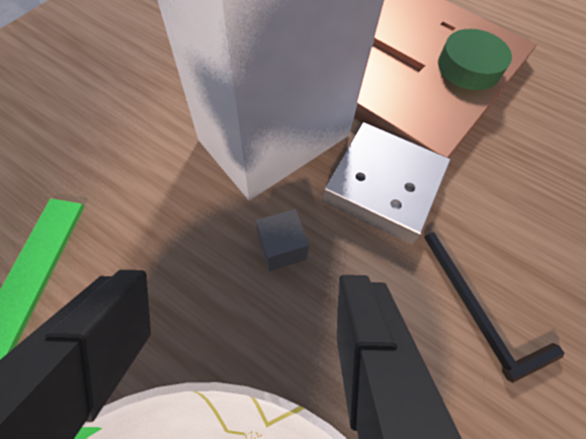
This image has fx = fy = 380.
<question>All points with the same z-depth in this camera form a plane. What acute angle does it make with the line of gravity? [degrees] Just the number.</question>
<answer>64</answer>
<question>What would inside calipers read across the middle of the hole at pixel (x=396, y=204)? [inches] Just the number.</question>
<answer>0.3</answer>
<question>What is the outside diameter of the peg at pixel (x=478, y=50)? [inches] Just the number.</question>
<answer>1.9</answer>
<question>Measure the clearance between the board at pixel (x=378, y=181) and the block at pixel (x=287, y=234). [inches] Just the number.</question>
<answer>1.0</answer>
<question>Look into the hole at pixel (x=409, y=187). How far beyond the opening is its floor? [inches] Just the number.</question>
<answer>0.2</answer>
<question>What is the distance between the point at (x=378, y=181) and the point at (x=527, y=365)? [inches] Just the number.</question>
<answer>4.9</answer>
